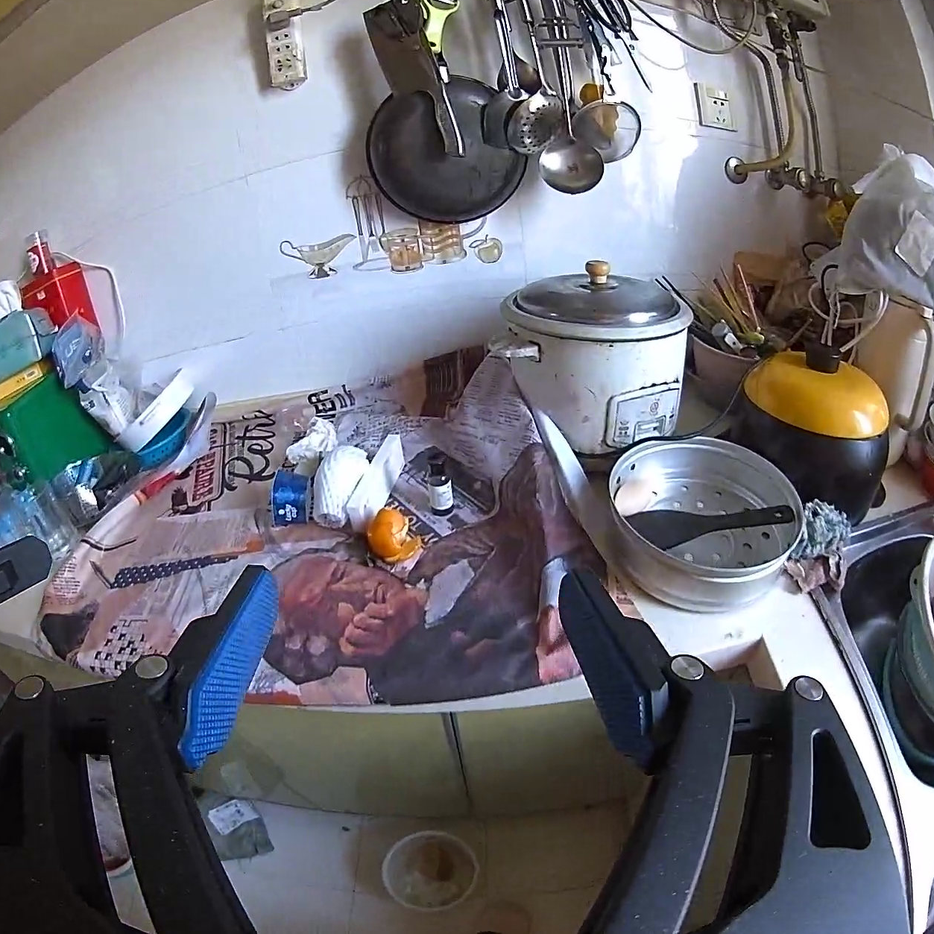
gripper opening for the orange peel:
52mm
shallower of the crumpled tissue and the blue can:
the blue can
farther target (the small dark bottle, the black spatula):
the small dark bottle
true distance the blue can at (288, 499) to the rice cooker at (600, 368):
395mm
